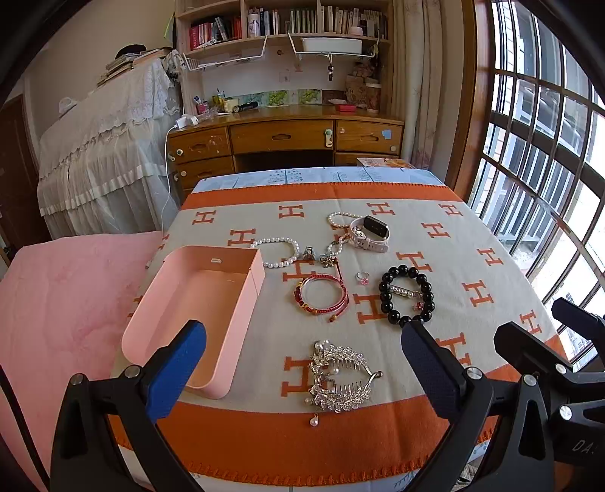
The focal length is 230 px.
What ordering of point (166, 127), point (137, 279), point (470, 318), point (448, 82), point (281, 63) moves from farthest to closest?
point (281, 63) > point (166, 127) > point (448, 82) > point (137, 279) > point (470, 318)

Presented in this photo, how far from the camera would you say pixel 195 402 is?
189 millimetres

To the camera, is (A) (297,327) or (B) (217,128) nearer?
(A) (297,327)

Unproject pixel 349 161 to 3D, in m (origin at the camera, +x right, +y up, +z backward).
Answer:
(0.233, 0.468, -1.053)

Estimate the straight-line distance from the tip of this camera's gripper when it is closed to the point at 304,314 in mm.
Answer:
142

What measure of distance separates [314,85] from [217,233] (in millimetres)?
1363

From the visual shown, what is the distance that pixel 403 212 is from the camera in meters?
0.419

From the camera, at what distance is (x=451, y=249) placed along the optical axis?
0.338 metres

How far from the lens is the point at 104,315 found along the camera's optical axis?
1.326ft

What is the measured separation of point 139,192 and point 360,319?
131.3 cm

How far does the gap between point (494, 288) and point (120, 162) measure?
1536 mm

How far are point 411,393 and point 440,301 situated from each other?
0.442ft

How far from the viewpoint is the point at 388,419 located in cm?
17.2

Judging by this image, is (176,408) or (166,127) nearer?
(176,408)

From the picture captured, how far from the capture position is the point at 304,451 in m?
0.156

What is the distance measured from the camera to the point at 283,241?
0.366 m

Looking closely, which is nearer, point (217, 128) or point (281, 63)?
point (217, 128)

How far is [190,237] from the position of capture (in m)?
0.388

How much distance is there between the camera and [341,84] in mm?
1188

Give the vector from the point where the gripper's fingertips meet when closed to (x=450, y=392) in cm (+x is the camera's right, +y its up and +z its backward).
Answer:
(5.2, -1.2, 7.2)

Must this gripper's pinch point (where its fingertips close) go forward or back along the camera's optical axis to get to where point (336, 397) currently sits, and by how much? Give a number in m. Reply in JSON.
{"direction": "forward", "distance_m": 0.057}

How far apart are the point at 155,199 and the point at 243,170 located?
0.518 meters

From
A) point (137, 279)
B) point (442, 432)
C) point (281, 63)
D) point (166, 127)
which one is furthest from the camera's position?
point (281, 63)

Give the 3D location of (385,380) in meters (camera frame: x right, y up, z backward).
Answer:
(0.086, -0.126, -0.203)

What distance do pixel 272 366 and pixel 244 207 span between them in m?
0.321

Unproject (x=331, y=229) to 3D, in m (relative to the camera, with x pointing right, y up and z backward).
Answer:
(0.050, 0.045, -0.385)

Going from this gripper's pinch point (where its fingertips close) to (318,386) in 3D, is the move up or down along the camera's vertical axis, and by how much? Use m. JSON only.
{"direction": "down", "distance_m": 0.089}
